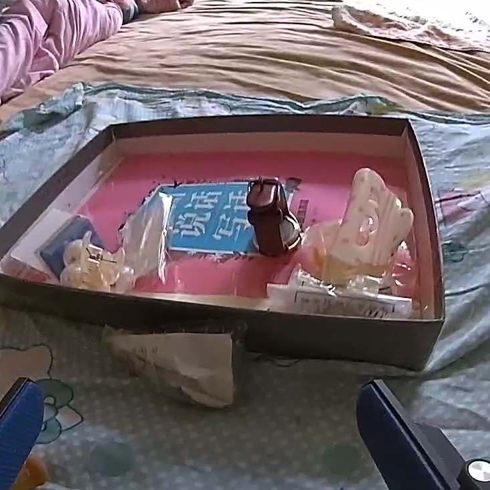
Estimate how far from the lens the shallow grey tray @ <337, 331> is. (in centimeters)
18.1 cm

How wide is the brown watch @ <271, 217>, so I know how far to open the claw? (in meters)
0.023 m

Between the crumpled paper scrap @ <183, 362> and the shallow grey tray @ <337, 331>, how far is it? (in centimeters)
7.5 cm

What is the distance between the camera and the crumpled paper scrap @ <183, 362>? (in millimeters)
194 mm

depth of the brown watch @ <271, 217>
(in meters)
0.206 m

